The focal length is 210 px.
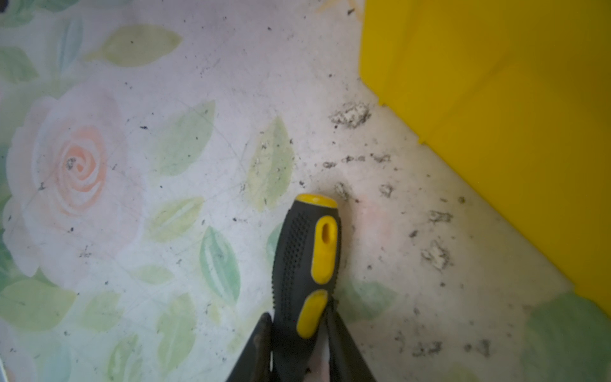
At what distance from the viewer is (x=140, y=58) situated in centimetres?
13.0

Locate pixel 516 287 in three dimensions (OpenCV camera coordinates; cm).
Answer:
(8.7, 3.3, 8.5)

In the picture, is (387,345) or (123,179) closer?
(387,345)

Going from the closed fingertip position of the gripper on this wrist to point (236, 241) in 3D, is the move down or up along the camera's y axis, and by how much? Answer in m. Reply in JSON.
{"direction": "up", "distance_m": 0.030}

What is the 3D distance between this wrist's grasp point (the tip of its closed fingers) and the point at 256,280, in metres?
0.027

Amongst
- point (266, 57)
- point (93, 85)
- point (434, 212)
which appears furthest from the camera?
point (93, 85)

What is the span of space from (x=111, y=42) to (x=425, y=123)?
187mm

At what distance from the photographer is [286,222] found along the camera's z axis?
3.43 inches

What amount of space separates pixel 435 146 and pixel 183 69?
13.8 centimetres

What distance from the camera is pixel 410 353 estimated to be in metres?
0.091

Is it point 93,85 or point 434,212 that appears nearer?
point 434,212

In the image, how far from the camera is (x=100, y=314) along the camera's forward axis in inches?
4.82

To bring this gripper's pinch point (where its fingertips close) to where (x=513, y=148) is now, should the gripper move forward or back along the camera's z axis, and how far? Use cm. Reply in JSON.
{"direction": "back", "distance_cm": 3.4}

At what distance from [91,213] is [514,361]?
22.1 centimetres

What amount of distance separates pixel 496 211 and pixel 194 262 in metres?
0.142

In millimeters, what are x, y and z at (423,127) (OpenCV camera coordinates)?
(50, -27, 86)

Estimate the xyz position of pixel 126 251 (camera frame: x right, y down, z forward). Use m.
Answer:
(-0.099, 0.028, 0.122)

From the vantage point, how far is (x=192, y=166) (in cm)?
11.8

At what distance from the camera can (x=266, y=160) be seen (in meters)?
0.110

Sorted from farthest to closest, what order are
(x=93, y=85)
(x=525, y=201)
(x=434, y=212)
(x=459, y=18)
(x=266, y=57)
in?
(x=93, y=85), (x=266, y=57), (x=434, y=212), (x=525, y=201), (x=459, y=18)

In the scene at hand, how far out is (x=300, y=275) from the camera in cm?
8.0

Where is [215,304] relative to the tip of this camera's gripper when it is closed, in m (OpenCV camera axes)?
(-0.042, 0.000, 0.015)

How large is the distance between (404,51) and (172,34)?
0.132 metres

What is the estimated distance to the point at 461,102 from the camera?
0.209 ft

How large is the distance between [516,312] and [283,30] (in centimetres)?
16.0

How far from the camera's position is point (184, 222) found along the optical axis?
11.6cm

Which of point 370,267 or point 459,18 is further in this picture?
point 370,267
